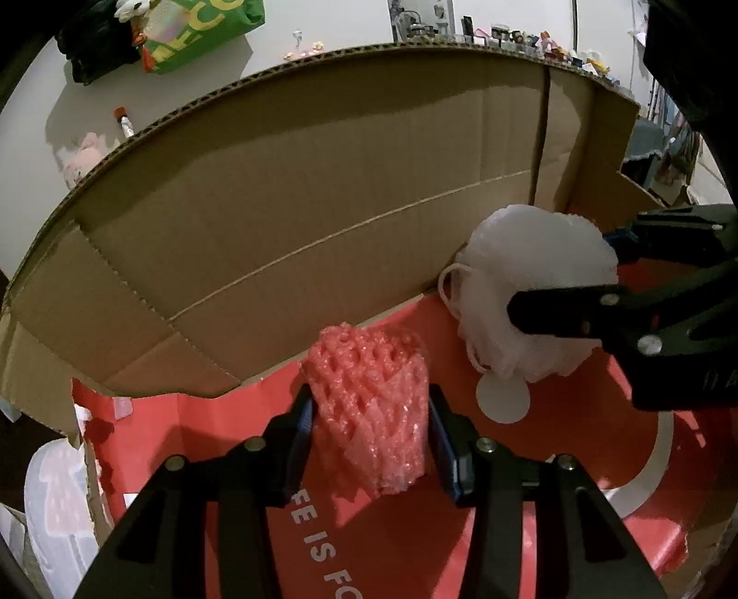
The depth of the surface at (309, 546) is 10.3 cm.
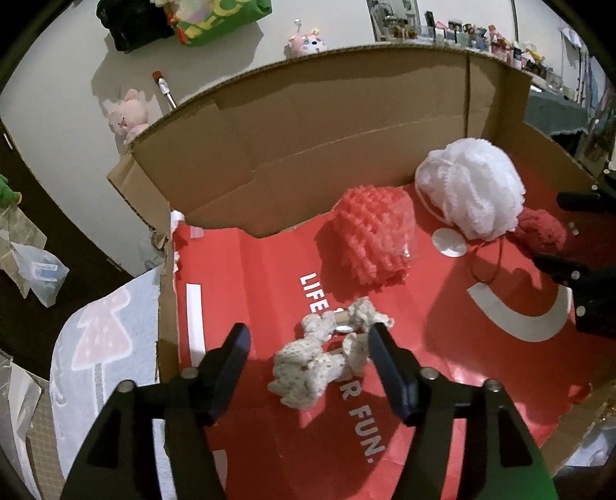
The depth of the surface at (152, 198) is 13.2 cm.
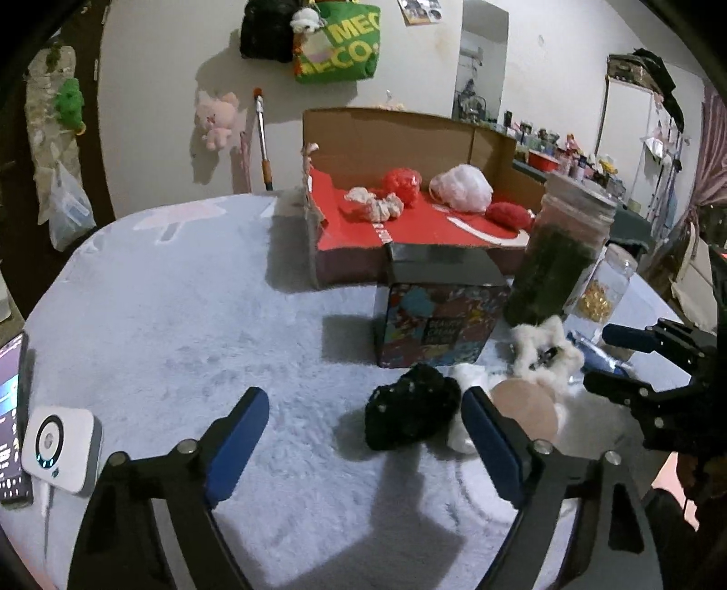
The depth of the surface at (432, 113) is 104.3 cm.
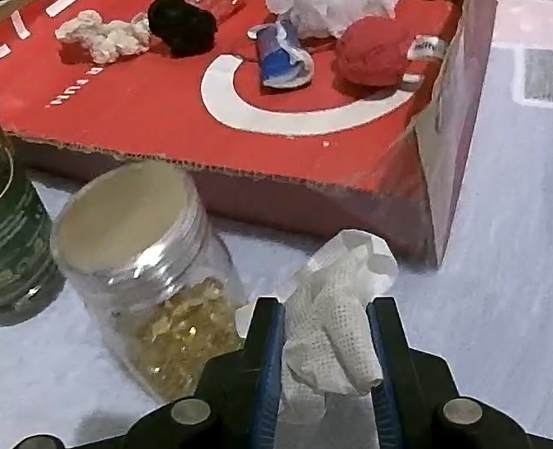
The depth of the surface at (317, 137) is 24.6 cm.
